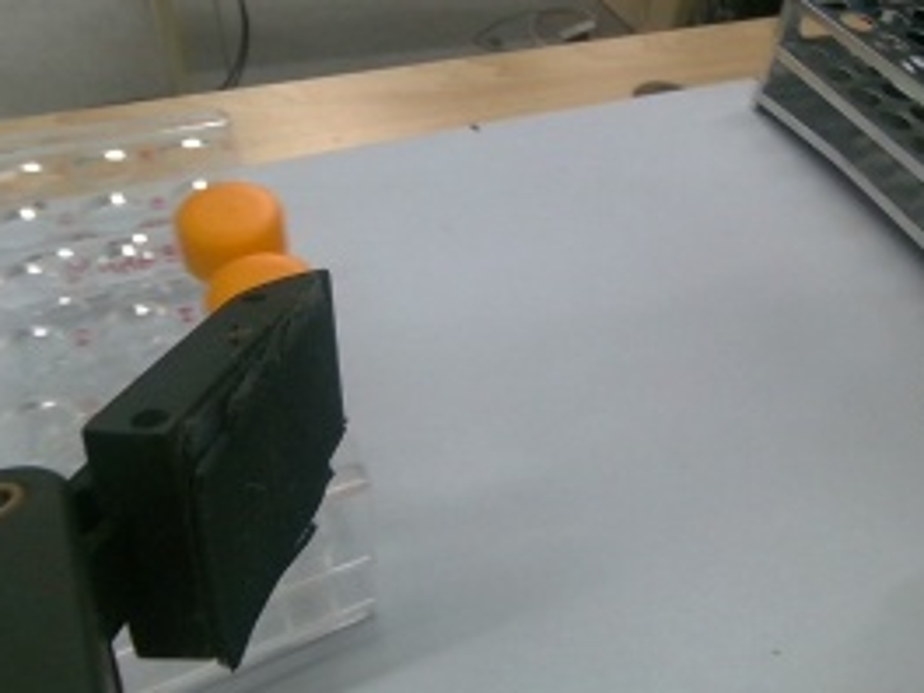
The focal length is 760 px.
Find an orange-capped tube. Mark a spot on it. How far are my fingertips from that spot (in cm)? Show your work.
Where the fingertips would meet: pixel (626, 314), depth: about 11.2 cm
Orange-capped tube: pixel (229, 218), depth: about 15.1 cm
Forward = object depth - fingertip depth = 15.1 - 11.2 = 3.9 cm
Right of the fingertips: about -7.6 cm
Down from the fingertips: about -1.8 cm
Straight-line distance = sqrt(forward^2 + right^2 + down^2) = sqrt(3.9^2 + (-7.6)^2 + (-1.8)^2) = 8.7 cm
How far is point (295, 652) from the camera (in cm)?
20.9
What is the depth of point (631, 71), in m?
0.51
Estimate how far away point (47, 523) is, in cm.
5.8
